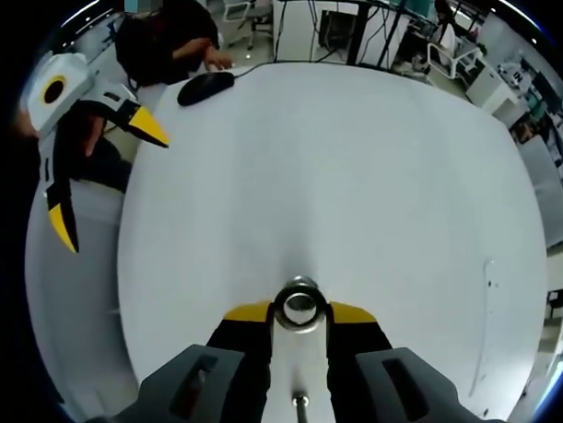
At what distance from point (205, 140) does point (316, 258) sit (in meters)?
0.220

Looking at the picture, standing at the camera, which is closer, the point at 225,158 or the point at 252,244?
the point at 252,244

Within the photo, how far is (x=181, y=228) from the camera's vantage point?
21.5 centimetres

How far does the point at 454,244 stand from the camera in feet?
0.643

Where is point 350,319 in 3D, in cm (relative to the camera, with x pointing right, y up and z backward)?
(3.3, -5.3, -8.1)

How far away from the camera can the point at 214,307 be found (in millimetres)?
185

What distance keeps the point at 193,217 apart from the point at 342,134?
22.7 cm

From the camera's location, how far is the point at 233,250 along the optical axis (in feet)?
0.674

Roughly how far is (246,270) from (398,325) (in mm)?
189

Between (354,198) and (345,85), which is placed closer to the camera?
(354,198)

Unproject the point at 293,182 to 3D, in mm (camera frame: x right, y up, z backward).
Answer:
(14, 34, -230)

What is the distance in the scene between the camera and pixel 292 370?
0.524ft

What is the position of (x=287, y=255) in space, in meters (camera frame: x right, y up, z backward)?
(0.006, -0.047, -0.202)

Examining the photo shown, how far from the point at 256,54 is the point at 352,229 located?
7.243 ft

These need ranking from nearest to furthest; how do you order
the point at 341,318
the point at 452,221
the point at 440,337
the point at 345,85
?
the point at 341,318
the point at 440,337
the point at 452,221
the point at 345,85

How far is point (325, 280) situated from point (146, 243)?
0.740ft

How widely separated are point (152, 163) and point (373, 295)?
0.351 m

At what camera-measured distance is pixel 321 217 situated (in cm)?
21.5

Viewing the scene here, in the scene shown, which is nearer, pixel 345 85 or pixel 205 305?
pixel 205 305

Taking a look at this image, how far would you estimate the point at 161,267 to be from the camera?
0.654 feet

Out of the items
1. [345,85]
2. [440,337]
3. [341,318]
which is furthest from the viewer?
[345,85]

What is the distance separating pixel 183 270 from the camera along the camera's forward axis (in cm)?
19.8

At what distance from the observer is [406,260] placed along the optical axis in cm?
19.5
